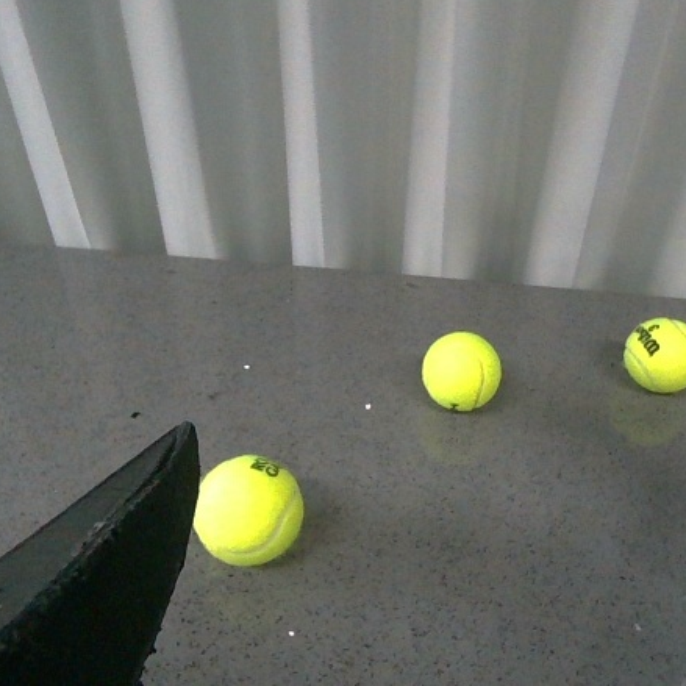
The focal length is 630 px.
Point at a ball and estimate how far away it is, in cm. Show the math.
Location: (252, 510)
Edge pixels: (249, 455), (249, 564)
Size in the image = 564 - 455 = 109 px
Physical size ~ 6.4 cm
Depth = focal length * physical size / size in the image = 630 * 6.4 / 109 = 37.0 cm
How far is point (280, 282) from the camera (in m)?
0.713
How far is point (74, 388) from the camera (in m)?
0.532
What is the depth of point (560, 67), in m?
0.617
